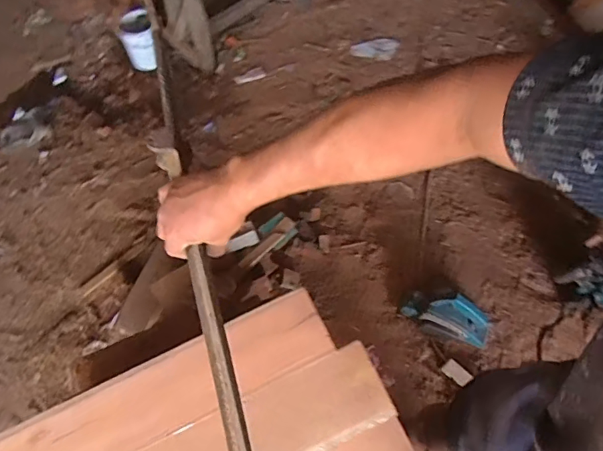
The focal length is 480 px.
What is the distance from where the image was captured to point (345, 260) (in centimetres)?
167.6

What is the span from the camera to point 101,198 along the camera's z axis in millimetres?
2002

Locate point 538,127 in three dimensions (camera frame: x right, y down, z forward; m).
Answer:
(0.153, -0.063, 0.307)

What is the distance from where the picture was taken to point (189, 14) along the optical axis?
6.841 ft

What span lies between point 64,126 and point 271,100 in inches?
39.62

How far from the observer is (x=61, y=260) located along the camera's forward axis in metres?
1.876

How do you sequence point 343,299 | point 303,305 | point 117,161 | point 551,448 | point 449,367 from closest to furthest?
point 551,448, point 303,305, point 449,367, point 343,299, point 117,161

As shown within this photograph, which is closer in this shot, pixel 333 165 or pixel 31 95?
pixel 333 165

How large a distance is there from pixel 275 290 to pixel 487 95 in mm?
1285

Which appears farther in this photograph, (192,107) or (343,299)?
(192,107)

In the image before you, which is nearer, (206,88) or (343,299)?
(343,299)

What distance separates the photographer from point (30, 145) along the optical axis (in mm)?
2105

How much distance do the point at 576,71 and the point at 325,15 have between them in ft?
7.664

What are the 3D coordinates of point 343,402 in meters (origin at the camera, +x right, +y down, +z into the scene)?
(0.058, 0.246, 0.661)

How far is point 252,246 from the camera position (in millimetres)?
1642

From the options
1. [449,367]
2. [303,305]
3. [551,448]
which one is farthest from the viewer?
[449,367]

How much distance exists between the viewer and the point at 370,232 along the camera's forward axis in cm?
173.1

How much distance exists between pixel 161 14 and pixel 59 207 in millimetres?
958

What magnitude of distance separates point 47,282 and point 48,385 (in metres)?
0.399

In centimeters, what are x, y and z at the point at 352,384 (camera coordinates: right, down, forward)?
(7.2, 22.2, 66.5)

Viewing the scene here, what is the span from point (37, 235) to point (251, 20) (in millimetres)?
1452

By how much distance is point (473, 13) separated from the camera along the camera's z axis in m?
2.414

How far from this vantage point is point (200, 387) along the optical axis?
2.409ft
